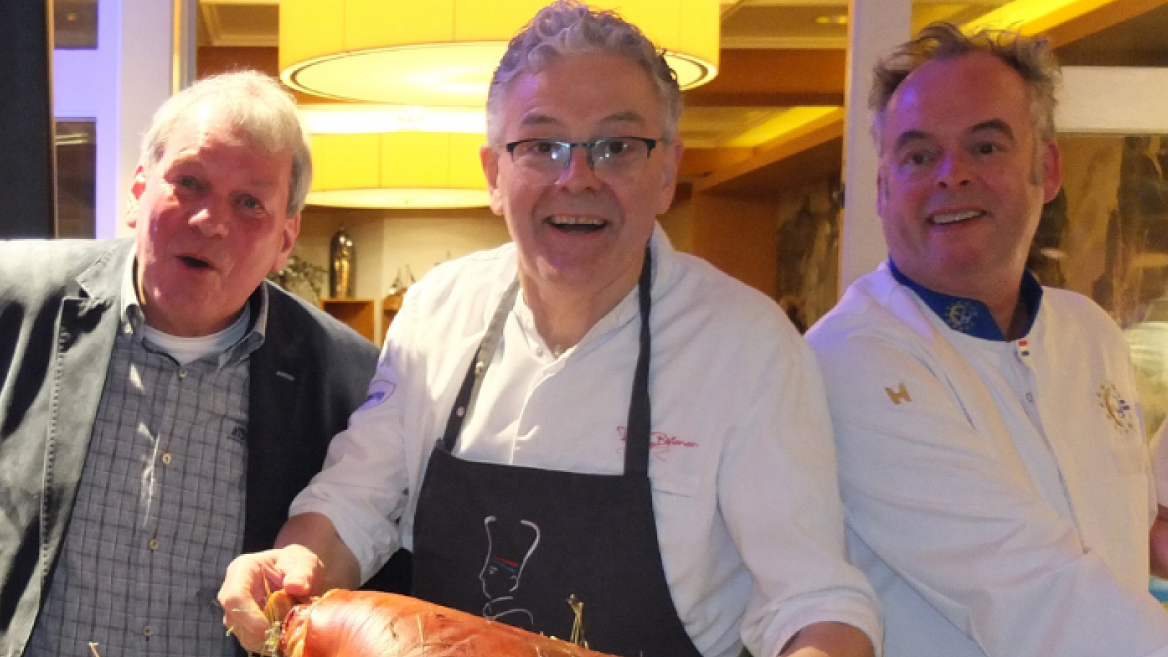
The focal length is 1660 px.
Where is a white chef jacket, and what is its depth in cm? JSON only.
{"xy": [578, 421], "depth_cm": 164.5}
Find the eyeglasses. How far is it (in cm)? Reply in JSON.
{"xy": [596, 153], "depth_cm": 162.7}
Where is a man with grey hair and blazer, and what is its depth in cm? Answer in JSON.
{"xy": [137, 410], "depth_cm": 200.9}
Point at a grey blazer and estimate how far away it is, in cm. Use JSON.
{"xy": [50, 403], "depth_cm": 196.8}
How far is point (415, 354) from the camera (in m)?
1.775
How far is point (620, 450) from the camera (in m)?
1.629
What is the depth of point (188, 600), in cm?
194.6
